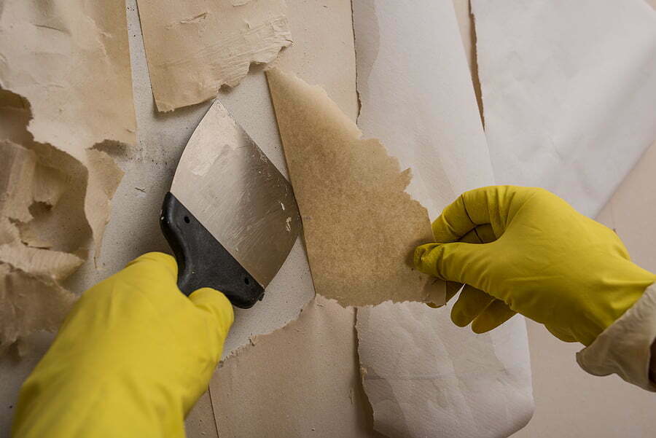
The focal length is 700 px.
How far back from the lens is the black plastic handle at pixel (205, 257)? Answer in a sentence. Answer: Relative to the camera, the black plastic handle at pixel (205, 257) sits at a depth of 511 mm.
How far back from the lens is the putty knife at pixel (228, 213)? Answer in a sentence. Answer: Relative to the camera, the putty knife at pixel (228, 213) sits at a depth of 529 mm.
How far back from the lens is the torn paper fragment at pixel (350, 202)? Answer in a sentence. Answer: Relative to the camera, the torn paper fragment at pixel (350, 202) sits at a depth of 572 mm.
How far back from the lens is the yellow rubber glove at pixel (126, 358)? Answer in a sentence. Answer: Relative to the camera, the yellow rubber glove at pixel (126, 358) sits at a depth of 409 mm.
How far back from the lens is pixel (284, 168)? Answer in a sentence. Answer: Relative to the camera, pixel (284, 168) sits at a depth of 584 mm.
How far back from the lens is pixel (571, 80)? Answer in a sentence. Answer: Relative to the camera, pixel (571, 80) sits at a depth of 742 mm.
